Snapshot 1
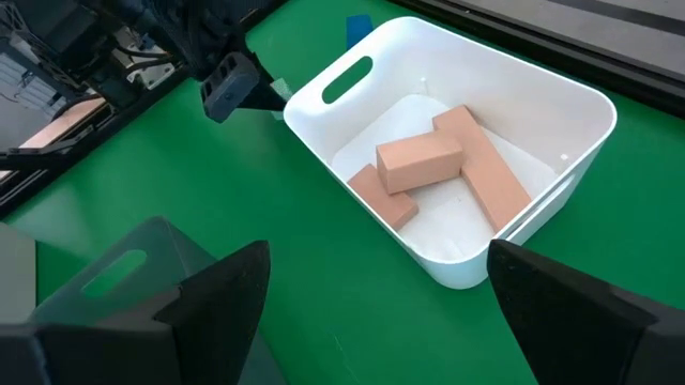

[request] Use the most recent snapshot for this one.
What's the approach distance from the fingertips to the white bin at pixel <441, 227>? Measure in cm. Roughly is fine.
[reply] 14 cm
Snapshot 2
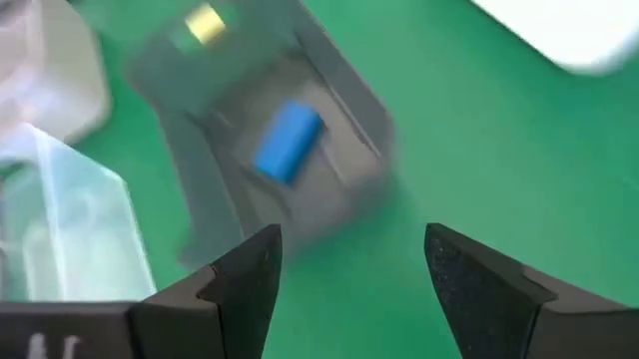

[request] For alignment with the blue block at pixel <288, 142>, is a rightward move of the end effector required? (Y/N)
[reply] N
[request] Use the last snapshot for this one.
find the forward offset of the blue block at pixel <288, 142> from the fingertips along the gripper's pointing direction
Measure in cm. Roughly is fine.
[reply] 14 cm
